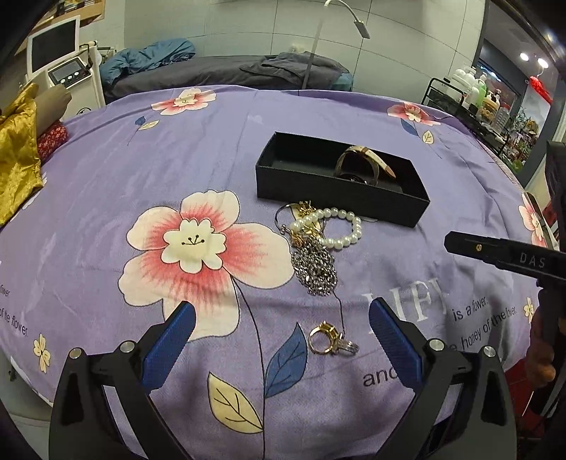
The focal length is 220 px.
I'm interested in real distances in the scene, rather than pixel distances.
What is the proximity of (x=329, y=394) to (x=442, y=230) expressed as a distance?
0.770 feet

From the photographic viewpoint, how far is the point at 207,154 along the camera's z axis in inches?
11.32

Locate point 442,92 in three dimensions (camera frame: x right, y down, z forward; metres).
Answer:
(0.879, -0.807, 0.743)

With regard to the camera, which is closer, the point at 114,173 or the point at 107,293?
the point at 107,293

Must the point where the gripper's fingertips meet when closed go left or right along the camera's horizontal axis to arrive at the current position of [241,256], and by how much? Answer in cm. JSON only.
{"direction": "left", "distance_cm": 3.6}

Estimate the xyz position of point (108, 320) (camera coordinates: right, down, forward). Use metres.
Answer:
(-0.146, 0.069, 0.128)

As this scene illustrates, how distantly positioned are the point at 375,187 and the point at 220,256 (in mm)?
165

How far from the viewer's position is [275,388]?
0.123 m

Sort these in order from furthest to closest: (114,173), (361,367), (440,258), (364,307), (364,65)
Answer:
1. (364,65)
2. (114,173)
3. (440,258)
4. (364,307)
5. (361,367)

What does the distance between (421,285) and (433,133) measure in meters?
0.437

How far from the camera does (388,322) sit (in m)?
0.088

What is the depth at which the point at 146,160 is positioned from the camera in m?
0.268

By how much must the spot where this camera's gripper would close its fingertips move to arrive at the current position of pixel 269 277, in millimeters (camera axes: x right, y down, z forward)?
(-11, -2, 47)

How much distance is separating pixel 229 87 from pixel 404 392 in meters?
0.665

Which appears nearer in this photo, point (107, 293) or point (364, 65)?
point (107, 293)

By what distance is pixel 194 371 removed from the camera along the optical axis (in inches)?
4.81

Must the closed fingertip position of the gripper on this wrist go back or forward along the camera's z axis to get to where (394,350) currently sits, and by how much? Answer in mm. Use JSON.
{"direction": "back", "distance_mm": 53}

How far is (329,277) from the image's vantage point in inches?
7.22

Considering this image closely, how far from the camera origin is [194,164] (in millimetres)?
270

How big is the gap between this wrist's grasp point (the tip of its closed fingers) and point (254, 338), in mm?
46

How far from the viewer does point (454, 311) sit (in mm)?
157

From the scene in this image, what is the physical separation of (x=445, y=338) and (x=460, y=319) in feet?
0.095

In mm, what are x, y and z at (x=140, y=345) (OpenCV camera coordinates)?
(-57, 43, 66)

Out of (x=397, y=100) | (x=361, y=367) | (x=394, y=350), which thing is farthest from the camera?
(x=397, y=100)

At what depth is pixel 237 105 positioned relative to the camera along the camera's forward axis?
421 millimetres

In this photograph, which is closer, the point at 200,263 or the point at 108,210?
the point at 200,263

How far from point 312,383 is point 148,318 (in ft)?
0.438
